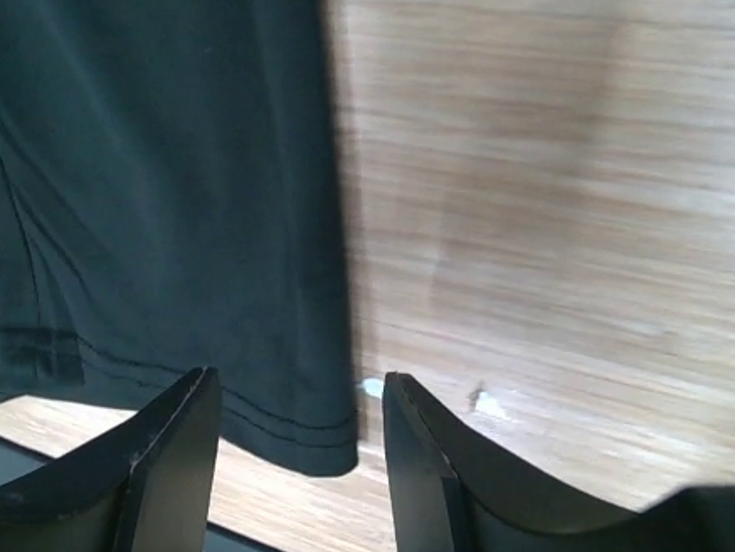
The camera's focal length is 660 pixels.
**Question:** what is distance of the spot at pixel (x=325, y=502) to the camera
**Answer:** 0.22 metres from the camera.

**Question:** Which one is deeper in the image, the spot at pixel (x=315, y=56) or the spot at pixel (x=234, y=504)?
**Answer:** Looks like the spot at pixel (x=234, y=504).

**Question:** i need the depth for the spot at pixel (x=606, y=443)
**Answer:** I'd estimate 0.17 metres.

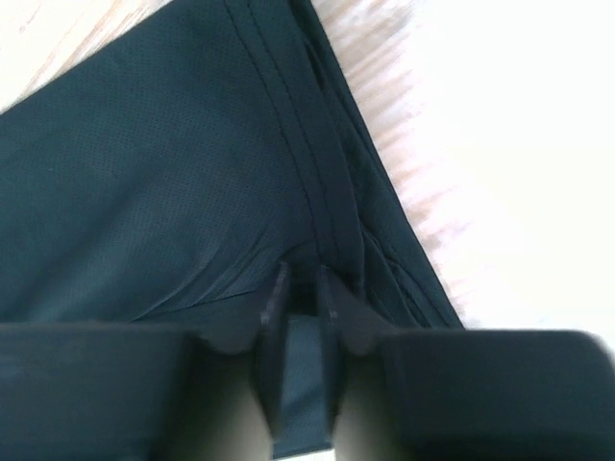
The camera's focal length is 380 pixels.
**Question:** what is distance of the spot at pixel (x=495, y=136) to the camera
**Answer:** 0.13 metres from the camera.

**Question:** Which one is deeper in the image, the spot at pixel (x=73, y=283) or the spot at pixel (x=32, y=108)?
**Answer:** Looks like the spot at pixel (x=73, y=283).

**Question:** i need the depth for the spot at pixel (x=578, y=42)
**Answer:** I'd estimate 0.11 metres.

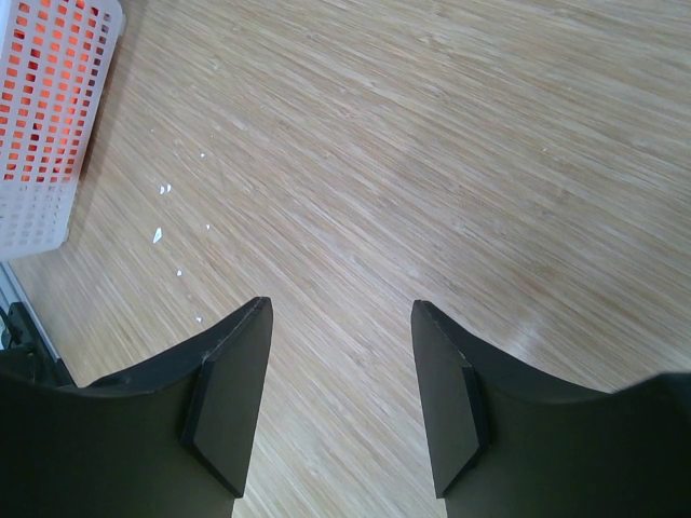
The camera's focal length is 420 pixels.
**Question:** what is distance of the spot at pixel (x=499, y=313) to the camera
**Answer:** 0.21 metres from the camera.

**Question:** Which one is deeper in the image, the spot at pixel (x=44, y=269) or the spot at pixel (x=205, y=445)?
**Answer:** Looks like the spot at pixel (x=44, y=269).

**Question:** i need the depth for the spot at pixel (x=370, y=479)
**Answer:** I'd estimate 0.26 metres.

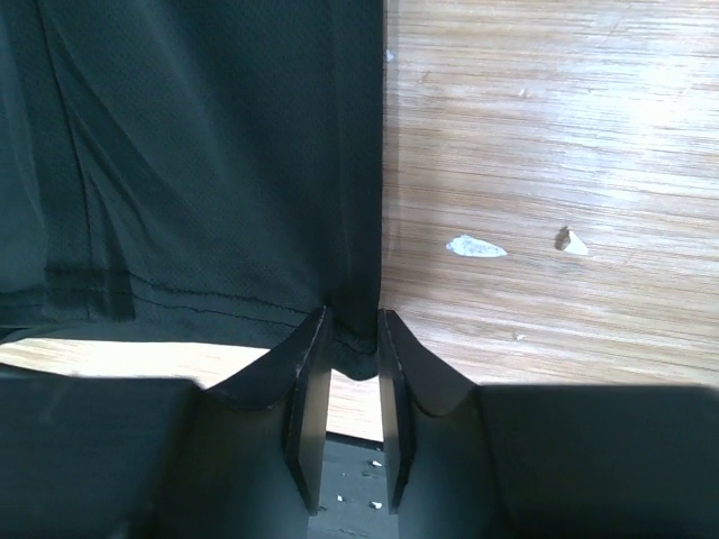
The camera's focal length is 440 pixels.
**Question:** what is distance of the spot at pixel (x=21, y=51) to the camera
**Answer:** 0.14 metres from the camera.

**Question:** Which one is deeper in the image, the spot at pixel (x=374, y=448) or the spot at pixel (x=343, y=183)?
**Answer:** Looks like the spot at pixel (x=374, y=448).

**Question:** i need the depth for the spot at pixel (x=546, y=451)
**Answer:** I'd estimate 0.03 metres.

